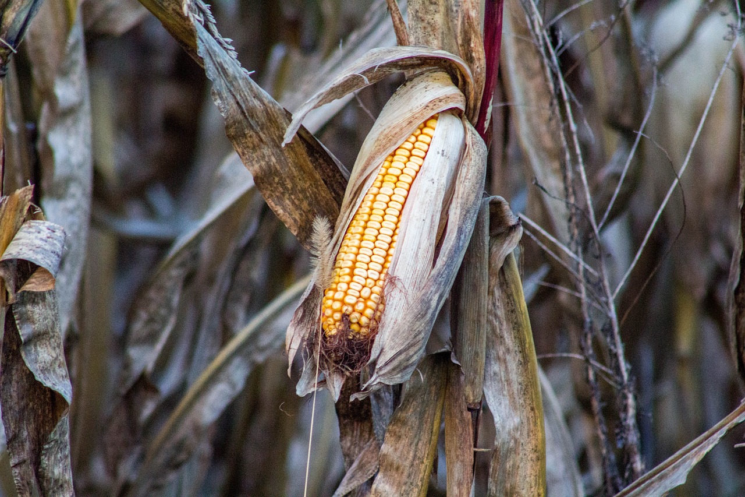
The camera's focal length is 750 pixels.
- measured distance the corn husk at (419, 223) to the spot at (404, 144) (centimetres): 5.8
- sensor-to-corn husk at (419, 223) distance (centimetres): 48.9
- measured depth of the spot at (463, 325) (centimetres): 52.6
- range to the spot at (404, 144) (centimetres): 50.7
